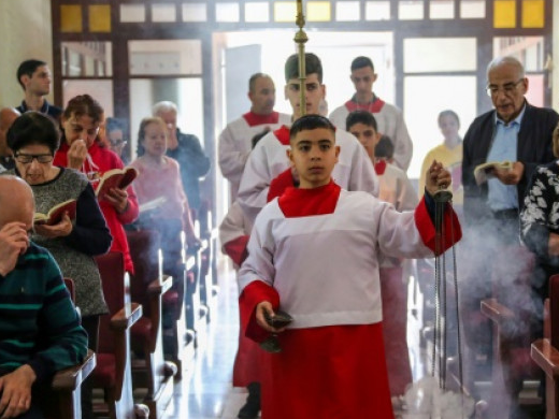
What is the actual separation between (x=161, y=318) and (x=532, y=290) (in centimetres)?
236

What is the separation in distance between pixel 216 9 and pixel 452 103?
2.80m

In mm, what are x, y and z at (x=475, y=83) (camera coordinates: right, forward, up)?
(2159, 11250, 1391)

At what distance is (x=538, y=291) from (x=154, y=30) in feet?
25.4

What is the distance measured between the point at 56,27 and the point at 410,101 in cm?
397

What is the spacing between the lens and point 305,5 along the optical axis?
36.7 feet

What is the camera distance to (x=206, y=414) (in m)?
5.61

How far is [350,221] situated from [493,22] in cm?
827

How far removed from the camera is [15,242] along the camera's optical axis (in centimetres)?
316

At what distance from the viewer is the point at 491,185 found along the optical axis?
16.5 ft

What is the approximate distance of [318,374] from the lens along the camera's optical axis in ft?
11.1

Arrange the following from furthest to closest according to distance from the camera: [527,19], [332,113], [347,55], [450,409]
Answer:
1. [347,55]
2. [527,19]
3. [332,113]
4. [450,409]

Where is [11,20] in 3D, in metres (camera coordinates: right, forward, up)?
(-2.84, 11.09, 2.00)

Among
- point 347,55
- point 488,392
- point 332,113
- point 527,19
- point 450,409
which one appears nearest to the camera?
point 450,409

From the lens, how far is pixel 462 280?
17.9 ft

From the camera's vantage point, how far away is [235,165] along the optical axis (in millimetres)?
6610

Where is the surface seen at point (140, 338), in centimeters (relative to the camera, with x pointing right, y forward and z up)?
(-75, 558, -70)

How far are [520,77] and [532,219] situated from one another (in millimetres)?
1269

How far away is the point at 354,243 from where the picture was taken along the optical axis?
11.1ft

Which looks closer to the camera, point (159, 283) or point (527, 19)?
point (159, 283)

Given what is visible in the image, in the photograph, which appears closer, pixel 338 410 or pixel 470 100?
pixel 338 410

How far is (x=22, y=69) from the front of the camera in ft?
20.8
